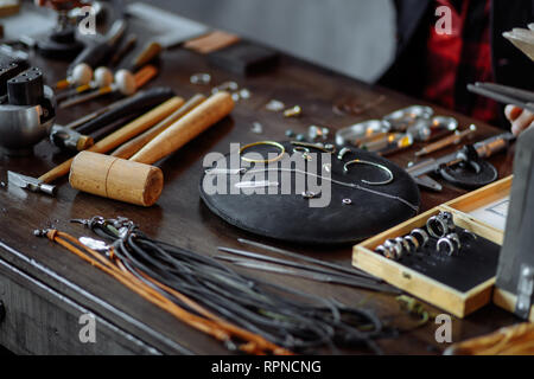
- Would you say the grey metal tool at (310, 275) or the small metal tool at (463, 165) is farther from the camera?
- The small metal tool, I'd say.
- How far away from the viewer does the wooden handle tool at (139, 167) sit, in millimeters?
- It's 1222 millimeters away.
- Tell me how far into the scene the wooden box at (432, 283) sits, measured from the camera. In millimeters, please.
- Maybe 1074 millimeters.
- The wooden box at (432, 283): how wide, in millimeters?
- Something like 132 millimeters.
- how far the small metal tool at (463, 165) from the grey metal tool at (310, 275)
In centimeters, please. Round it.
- About 31 centimeters.
